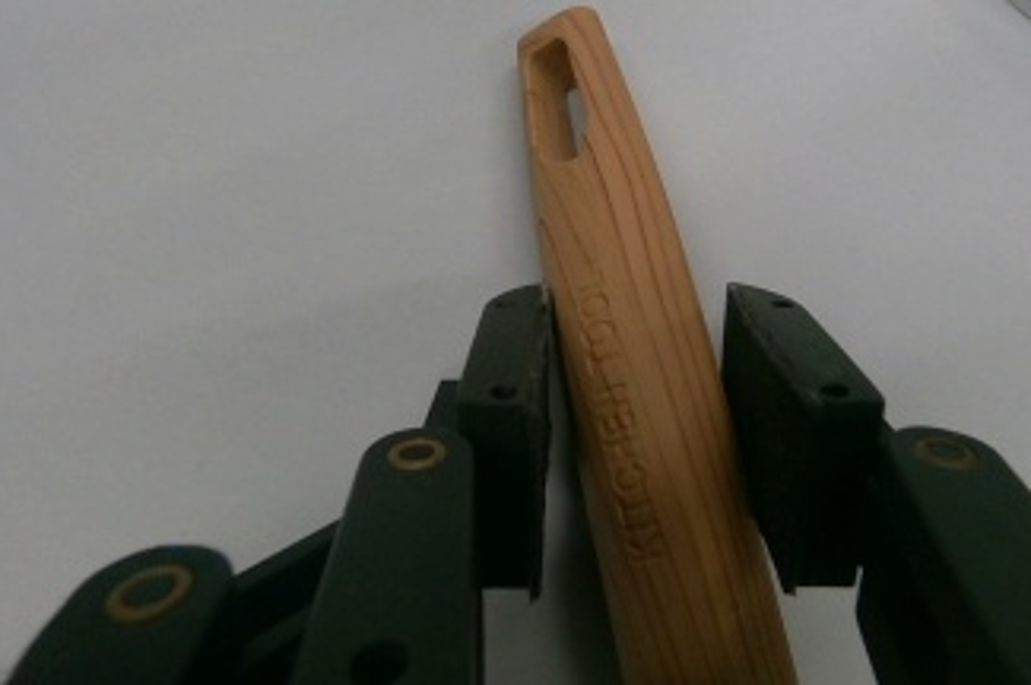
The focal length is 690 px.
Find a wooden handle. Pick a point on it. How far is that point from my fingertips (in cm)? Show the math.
Where the fingertips would meet: pixel (623, 350), depth ≈ 11.4 cm
Wooden handle: pixel (693, 607), depth ≈ 8.0 cm
Forward = object depth - fingertip depth = 8.0 - 11.4 = -3.4 cm
Right of the fingertips ≈ 0.5 cm
Down from the fingertips ≈ 2.8 cm
Total distance = √(forward² + right² + down²) = √((-3.4)² + 0.5² + 2.8²) = 4.4 cm
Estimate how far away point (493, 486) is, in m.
0.072
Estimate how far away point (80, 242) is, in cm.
11.2
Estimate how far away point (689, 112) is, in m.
0.124
